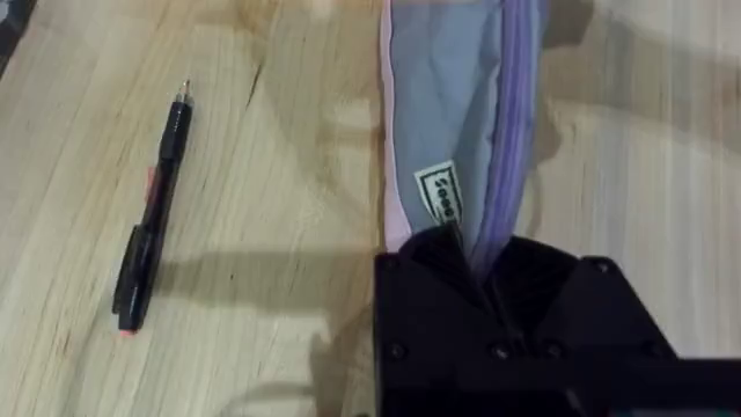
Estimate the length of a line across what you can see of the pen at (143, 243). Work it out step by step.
Actual size ≈ 14.1 cm
Edges: (123, 333), (179, 89)
Size in pixels = √((179 - 123)² + (333 - 89)²) = 250 px
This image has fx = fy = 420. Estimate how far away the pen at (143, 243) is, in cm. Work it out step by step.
Distance from the camera = focal length · actual size / size in pixels = 420 · 14.1 / 250 = 23.7 cm
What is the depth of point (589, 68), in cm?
29.7
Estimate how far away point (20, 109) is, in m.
0.24
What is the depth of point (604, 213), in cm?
27.4
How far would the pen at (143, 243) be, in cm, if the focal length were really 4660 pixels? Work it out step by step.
Distance from the camera = focal length · actual size / size in pixels = 4660 · 14.1 / 250 = 262.8 cm
